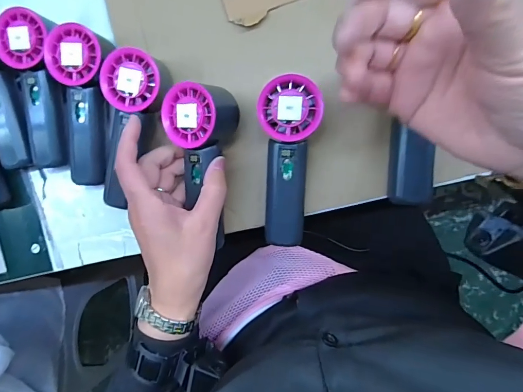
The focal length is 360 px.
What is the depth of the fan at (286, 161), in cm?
34.5
